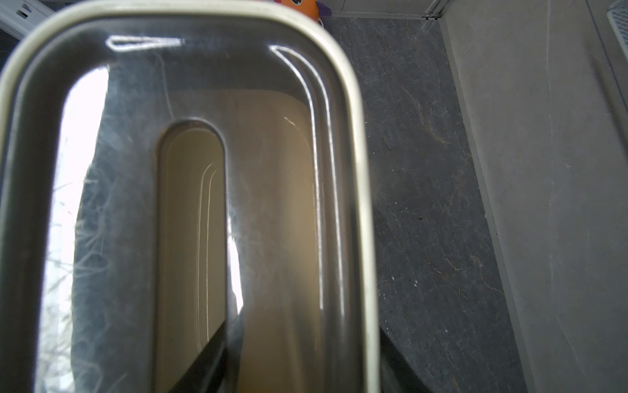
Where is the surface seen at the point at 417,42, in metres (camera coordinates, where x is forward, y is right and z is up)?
(0.582, 0.305, 0.381)

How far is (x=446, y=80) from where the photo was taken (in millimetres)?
574

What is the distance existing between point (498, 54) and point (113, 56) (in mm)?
691

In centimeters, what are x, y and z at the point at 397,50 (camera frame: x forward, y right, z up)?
(57.0, 24.6, 35.5)

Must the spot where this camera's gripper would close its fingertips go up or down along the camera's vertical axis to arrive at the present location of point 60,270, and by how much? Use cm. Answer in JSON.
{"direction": "up", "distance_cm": 2.7}

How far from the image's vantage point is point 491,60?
50.1cm

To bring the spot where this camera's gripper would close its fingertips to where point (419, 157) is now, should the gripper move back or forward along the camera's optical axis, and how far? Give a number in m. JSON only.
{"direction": "forward", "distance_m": 0.430}

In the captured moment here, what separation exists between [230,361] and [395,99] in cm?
60.1

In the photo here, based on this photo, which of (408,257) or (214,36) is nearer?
(214,36)

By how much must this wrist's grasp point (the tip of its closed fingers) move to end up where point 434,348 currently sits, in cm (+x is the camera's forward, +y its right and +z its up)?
(36.0, 27.3, -24.1)

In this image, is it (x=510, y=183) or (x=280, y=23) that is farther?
(x=510, y=183)

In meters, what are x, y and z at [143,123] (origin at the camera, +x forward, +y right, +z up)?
(0.081, -0.058, 0.025)

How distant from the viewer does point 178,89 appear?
8.0 centimetres

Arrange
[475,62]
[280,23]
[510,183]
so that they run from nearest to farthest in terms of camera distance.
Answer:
[280,23] → [510,183] → [475,62]

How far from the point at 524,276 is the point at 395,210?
30.3 cm

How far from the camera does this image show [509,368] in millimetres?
468

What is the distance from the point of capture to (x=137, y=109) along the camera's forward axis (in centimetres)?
8.0

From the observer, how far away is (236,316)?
0.212ft

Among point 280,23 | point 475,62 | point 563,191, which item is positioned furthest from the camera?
point 475,62

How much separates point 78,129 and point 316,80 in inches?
3.28

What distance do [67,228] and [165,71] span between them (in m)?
0.062

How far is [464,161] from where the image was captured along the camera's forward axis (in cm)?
53.9

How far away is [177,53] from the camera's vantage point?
0.249 ft

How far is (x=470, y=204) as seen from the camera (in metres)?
0.521

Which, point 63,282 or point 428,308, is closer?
point 63,282

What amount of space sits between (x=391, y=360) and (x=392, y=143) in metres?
0.517

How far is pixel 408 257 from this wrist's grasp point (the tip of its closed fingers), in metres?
0.454
